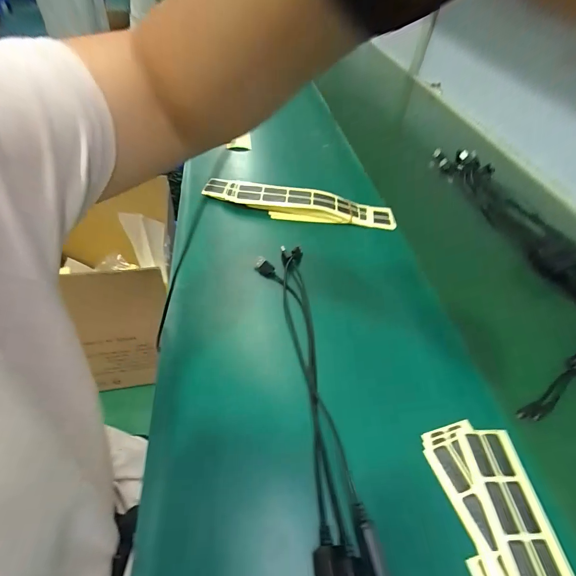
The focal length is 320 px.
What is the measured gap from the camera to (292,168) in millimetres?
770

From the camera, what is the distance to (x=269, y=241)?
0.47 m

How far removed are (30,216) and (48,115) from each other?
5.3 cm

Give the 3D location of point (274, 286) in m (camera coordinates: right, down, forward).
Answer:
(-0.017, -0.002, 0.421)

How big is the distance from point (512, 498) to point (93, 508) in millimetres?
330

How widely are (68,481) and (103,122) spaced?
20.0 cm

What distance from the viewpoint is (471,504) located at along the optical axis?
27.1 cm

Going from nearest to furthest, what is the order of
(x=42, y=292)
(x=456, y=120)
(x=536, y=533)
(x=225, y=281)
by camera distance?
(x=42, y=292)
(x=536, y=533)
(x=225, y=281)
(x=456, y=120)

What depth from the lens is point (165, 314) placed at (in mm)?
373

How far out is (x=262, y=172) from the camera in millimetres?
793

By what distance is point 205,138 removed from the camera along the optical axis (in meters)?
0.23

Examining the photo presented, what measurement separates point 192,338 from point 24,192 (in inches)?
9.52

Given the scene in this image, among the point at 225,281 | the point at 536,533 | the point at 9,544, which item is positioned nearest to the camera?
the point at 9,544

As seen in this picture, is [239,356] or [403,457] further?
[239,356]

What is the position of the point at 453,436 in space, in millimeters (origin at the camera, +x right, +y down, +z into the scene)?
(158, 142, 307)

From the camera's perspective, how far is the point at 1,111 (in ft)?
0.48

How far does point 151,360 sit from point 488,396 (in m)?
0.84

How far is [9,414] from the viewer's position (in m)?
0.16

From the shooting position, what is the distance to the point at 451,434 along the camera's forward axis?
0.31 metres

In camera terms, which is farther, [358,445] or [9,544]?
[358,445]

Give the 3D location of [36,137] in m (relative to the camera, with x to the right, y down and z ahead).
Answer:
(-0.127, -0.076, 0.163)

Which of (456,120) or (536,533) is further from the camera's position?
(456,120)

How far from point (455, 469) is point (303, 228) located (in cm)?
35.4
